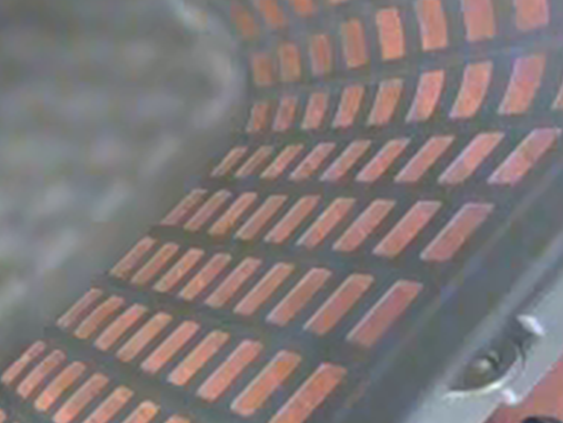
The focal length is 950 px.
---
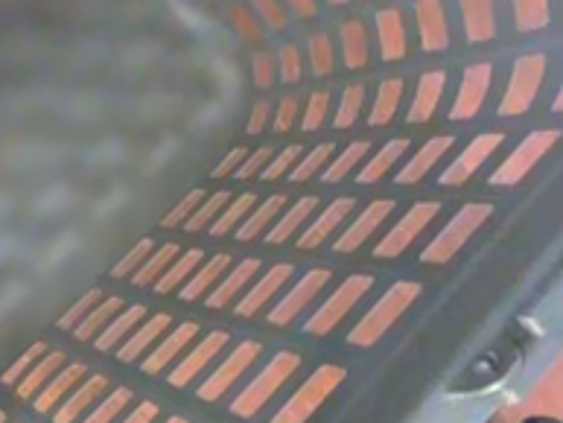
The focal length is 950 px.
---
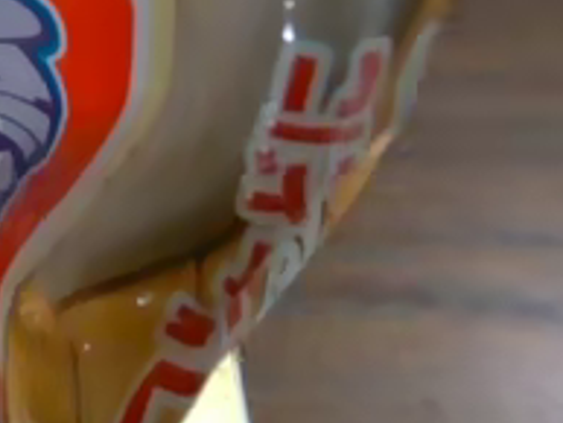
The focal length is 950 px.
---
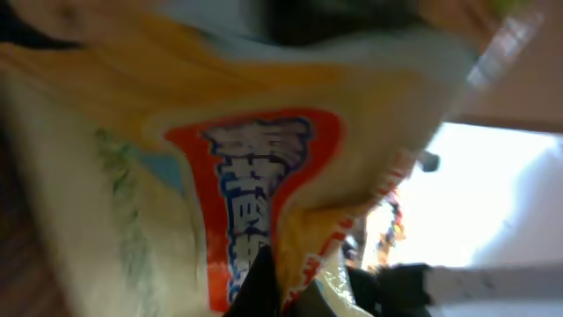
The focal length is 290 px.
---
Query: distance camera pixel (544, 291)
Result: About 0.280 meters
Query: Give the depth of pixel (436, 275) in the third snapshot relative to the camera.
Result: About 0.121 meters
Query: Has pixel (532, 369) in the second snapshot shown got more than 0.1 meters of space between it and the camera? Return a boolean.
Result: True
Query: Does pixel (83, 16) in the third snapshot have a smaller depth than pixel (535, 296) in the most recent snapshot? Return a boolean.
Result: True
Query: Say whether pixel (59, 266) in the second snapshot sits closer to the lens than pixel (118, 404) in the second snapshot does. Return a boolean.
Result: False
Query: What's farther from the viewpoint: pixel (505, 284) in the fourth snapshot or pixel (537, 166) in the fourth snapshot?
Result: Pixel (537, 166) in the fourth snapshot
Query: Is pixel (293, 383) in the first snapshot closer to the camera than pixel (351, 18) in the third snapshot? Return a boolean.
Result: False
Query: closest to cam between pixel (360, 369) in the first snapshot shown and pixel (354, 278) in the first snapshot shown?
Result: Pixel (360, 369) in the first snapshot shown
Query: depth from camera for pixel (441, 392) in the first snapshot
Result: About 0.267 meters
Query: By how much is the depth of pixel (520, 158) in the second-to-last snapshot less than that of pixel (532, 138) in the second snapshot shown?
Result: 0.221 meters
